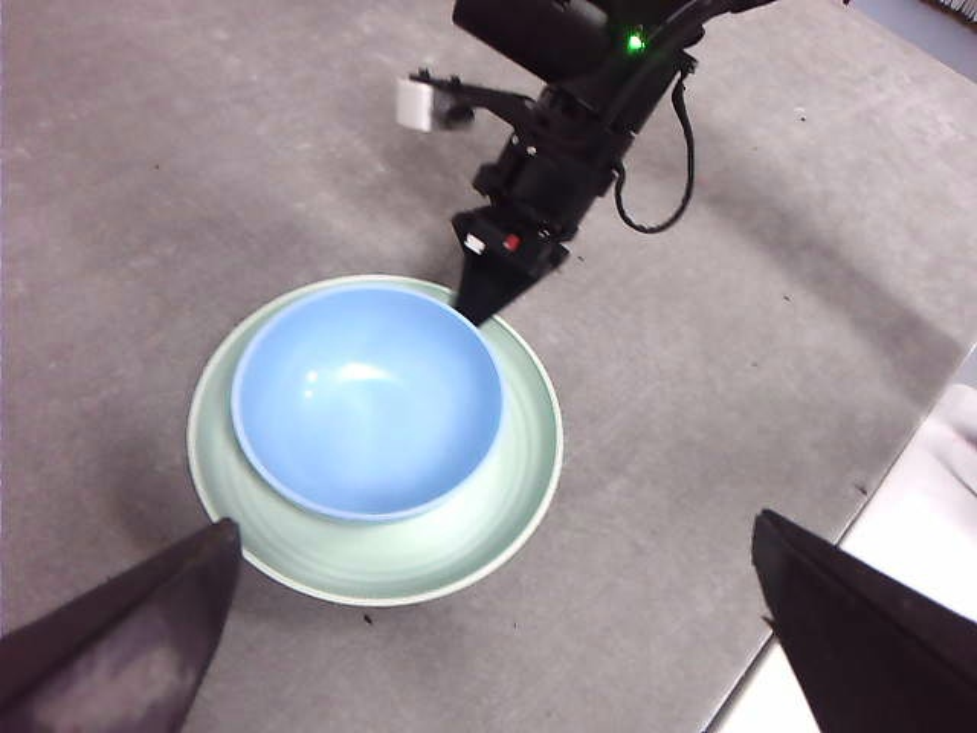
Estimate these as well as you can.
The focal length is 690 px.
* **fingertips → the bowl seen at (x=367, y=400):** 0.306 m
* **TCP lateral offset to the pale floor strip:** Right: 0.280 m
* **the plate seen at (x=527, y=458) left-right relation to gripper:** Right
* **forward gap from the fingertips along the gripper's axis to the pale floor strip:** 0.289 m
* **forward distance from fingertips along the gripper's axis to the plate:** 0.244 m
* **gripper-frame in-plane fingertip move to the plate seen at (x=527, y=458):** Right: 0.014 m and down: 0.115 m
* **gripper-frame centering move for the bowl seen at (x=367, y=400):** Left: 0.081 m and down: 0.094 m
